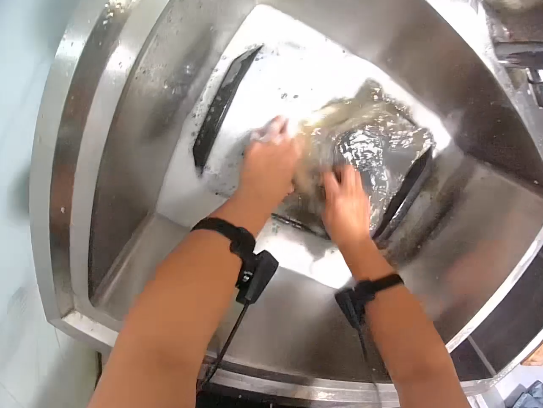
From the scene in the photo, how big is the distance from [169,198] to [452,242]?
621mm

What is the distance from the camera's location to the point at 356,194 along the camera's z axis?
0.412m

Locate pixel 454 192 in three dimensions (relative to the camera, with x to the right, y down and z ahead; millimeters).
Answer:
(388, -35, 457)

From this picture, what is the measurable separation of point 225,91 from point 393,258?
494 millimetres

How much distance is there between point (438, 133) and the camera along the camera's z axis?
0.422 m

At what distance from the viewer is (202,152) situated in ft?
1.399

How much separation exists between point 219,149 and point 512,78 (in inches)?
16.91

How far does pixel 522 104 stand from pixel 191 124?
45.9 centimetres

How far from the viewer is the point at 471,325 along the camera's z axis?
11.03 inches

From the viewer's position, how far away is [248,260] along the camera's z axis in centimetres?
29.5

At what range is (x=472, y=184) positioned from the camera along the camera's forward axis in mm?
444

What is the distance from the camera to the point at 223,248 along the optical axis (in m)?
0.269

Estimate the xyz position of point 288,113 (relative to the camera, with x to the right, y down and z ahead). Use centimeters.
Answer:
(2.5, -14.8, 41.0)

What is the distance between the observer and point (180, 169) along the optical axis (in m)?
0.431

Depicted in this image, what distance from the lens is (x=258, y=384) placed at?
29.7 cm

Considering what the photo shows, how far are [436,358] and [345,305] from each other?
0.621 ft

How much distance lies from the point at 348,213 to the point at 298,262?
6.92 inches

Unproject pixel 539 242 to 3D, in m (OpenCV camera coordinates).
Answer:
(0.392, 0.044, 0.224)
